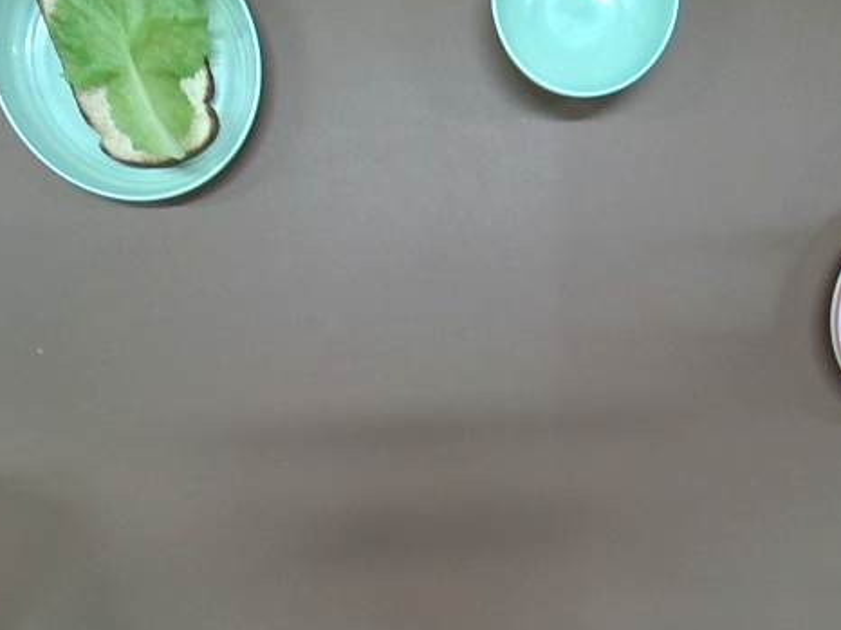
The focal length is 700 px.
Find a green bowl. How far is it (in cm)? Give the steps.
Pixel: (583, 38)
Opposite edges: (500, 38), (668, 38)
Span in pixels = 668 − 500 = 168 px
Actual span ≈ 12.3 cm
Distance from the camera = focal length × actual span ÷ span in pixels = 700 × 12.3 ÷ 168 = 51.2 cm
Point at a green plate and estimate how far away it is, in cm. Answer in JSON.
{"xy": [35, 96], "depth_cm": 53.2}
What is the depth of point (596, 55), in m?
0.54
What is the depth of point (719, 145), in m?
0.57
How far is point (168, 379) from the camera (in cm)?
59.4
